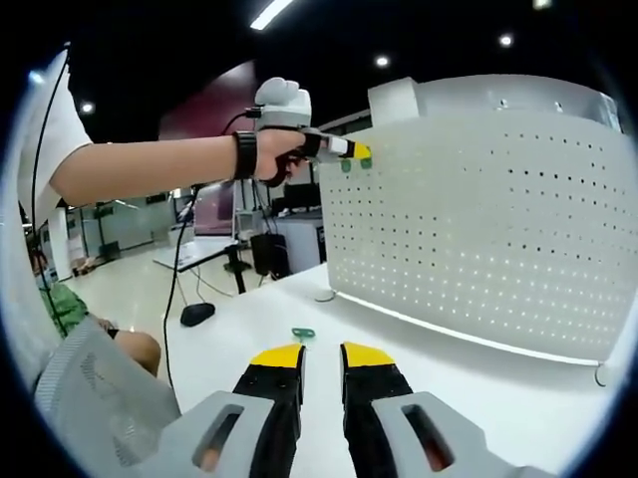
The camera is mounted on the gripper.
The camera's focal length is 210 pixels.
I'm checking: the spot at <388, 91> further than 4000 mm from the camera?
No.
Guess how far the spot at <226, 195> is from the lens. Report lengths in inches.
28.5 in.
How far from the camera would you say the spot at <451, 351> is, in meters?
0.266 m.
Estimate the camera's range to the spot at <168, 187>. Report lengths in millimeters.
184 mm.
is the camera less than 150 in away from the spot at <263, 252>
Yes.
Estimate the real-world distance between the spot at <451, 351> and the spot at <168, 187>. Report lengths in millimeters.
459 mm.
